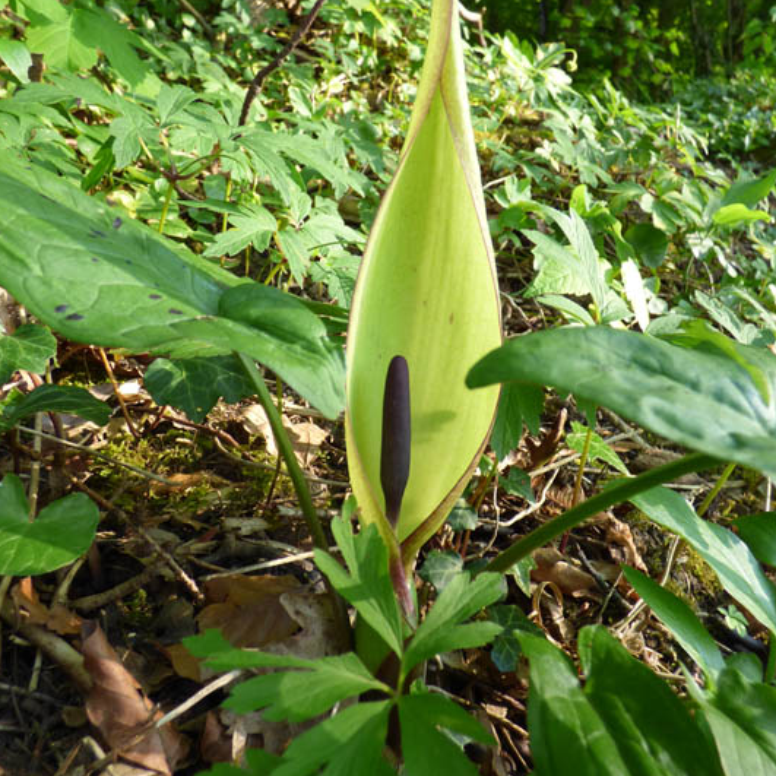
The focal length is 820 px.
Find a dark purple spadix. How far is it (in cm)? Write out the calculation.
Pixel: (395, 437)
Edge pixels: (393, 529), (398, 354)
Span in pixels = sqrt((398 - 393)^2 + (529 - 354)^2) = 175 px
Real span ≈ 4.6 cm
Distance = focal length * real span / span in pixels = 820 * 4.6 / 175 = 21.6 cm
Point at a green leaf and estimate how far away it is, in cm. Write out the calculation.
Pixel: (304, 687)
Edge pixels: (225, 703), (373, 675)
Span in pixels = sqrt((373 - 225)^2 + (703 - 675)^2) = 151 px
Real span ≈ 3.2 cm
Distance = focal length * real span / span in pixels = 820 * 3.2 / 151 = 17.4 cm
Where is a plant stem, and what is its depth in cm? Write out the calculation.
Pixel: (598, 504)
Edge pixels: (487, 566), (706, 455)
Span in pixels = sqrt((706 - 487)^2 + (566 - 455)^2) = 246 px
Real span ≈ 5.9 cm
Distance = focal length * real span / span in pixels = 820 * 5.9 / 246 = 19.7 cm
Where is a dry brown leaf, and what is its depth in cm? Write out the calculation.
Pixel: (124, 708)
Edge pixels: (82, 626), (165, 775)
Span in pixels = sqrt((165 - 82)^2 + (775 - 626)^2) = 171 px
Real span ≈ 4.6 cm
Distance = focal length * real span / span in pixels = 820 * 4.6 / 171 = 22.1 cm
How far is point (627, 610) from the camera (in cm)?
30.8
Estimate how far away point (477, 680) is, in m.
0.261
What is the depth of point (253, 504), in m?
0.311
